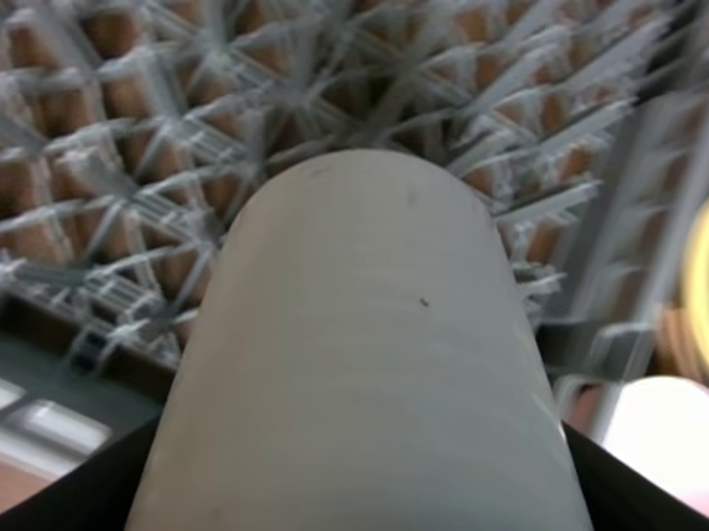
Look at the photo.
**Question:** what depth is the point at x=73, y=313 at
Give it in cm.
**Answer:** 26.2 centimeters

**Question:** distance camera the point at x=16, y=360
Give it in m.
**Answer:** 0.245 meters

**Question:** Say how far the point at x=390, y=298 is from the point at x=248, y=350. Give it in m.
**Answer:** 0.023 meters

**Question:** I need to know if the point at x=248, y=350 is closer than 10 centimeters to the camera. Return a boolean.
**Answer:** true

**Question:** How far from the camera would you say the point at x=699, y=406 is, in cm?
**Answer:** 30.3 centimeters

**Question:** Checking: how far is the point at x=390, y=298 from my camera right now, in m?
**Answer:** 0.077 meters

